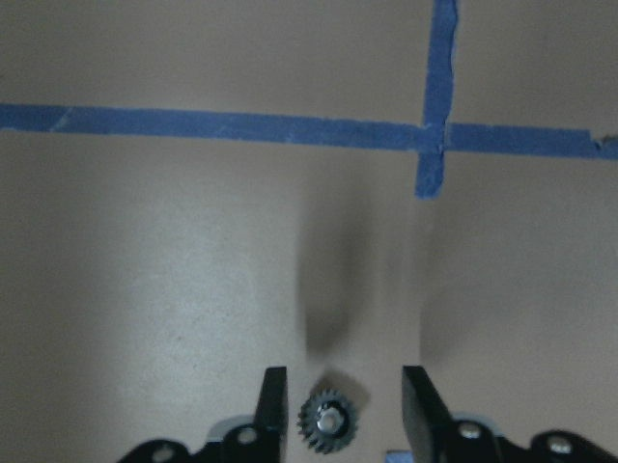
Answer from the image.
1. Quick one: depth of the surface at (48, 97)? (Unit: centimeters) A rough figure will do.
The depth is 17 centimeters.
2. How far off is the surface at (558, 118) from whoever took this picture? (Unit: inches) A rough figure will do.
It's roughly 6 inches from the lens.
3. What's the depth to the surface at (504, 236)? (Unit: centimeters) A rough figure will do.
I'd say 17 centimeters.
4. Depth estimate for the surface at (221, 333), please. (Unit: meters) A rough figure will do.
Roughly 0.18 meters from the viewpoint.
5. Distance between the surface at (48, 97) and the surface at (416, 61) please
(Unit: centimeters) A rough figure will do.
I get 14 centimeters.
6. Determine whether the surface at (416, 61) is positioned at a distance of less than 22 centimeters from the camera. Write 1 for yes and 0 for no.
1
